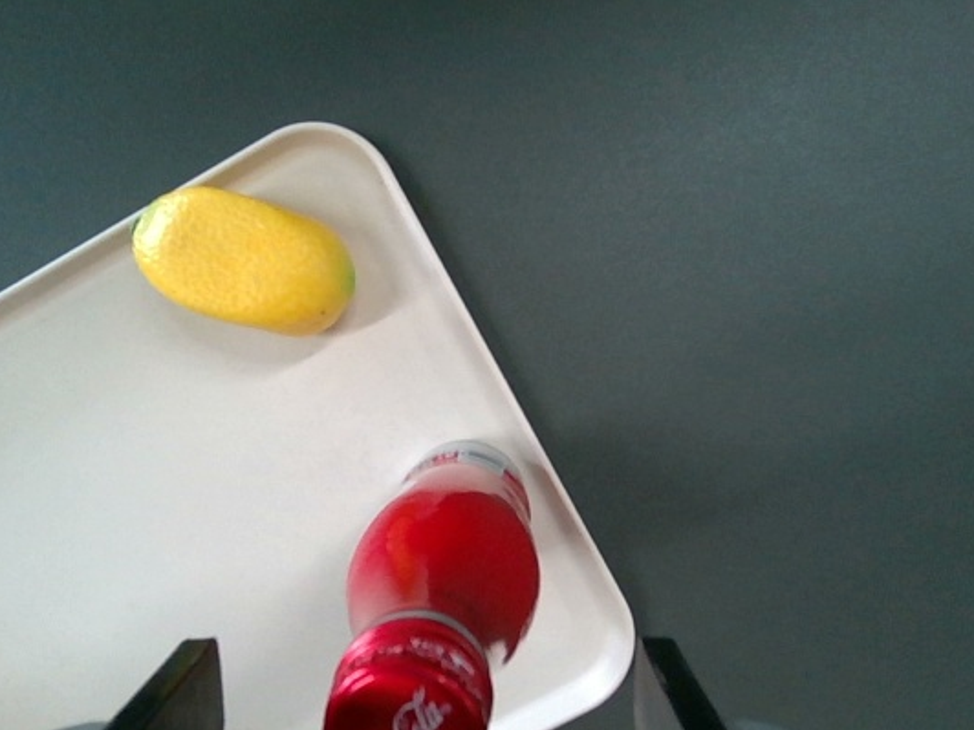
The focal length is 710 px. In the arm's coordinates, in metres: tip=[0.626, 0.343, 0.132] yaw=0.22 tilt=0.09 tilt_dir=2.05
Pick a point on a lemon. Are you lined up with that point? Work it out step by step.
Lemon: at (242, 260)
Where the gripper would land: (421, 651)
Error right in the picture ~ -0.070 m
Error up in the picture ~ 0.104 m
Picture right, in the arm's axes = (cos(yaw), sin(yaw)) = (cos(0.22), sin(0.22)) = (0.976, 0.218)
Picture up, in the arm's axes = (-sin(yaw), cos(yaw)) = (-0.218, 0.976)
Move = error right * picture right + error up * picture up = -0.070 * (0.976, 0.218) + 0.104 * (-0.218, 0.976) = (-0.091, 0.086) m
Target = tip + move = (0.626, 0.343) + (-0.091, 0.086) = (0.535, 0.429) m
Length of the move = sqrt((-0.091)**2 + 0.086**2) = 0.125 m
Lined up (within 0.02 m)? 0.125 >= 0.02, so no
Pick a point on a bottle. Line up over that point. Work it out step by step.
Bottle: at (442, 665)
Where the gripper would land: (421, 651)
Error right in the picture ~ 0.007 m
Error up in the picture ~ 0.008 m
Picture right, in the arm's axes = (cos(yaw), sin(yaw)) = (cos(0.22), sin(0.22)) = (0.976, 0.218)
Picture up, in the arm's axes = (-sin(yaw), cos(yaw)) = (-0.218, 0.976)
Move = error right * picture right + error up * picture up = 0.007 * (0.976, 0.218) + 0.008 * (-0.218, 0.976) = (0.005, 0.009) m
Target = tip + move = (0.626, 0.343) + (0.005, 0.009) = (0.631, 0.352) m
Length of the move = sqrt(0.005**2 + 0.009**2) = 0.010 m
Lined up before the move (within 0.02 m)? 0.010 < 0.02, so yes
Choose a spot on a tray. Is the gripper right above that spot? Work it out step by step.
Tray: at (94, 500)
Where the gripper would land: (421, 651)
Error right in the picture ~ -0.153 m
Error up in the picture ~ 0.011 m
Picture right, in the arm's axes = (cos(yaw), sin(yaw)) = (cos(0.22), sin(0.22)) = (0.976, 0.218)
Picture up, in the arm's axes = (-sin(yaw), cos(yaw)) = (-0.218, 0.976)
Move = error right * picture right + error up * picture up = -0.153 * (0.976, 0.218) + 0.011 * (-0.218, 0.976) = (-0.152, -0.023) m
Target = tip + move = (0.626, 0.343) + (-0.152, -0.023) = (0.474, 0.320) m
Length of the move = sqrt((-0.152)**2 + (-0.023)**2) = 0.154 m
Lined up (within 0.02 m)? 0.154 >= 0.02, so no
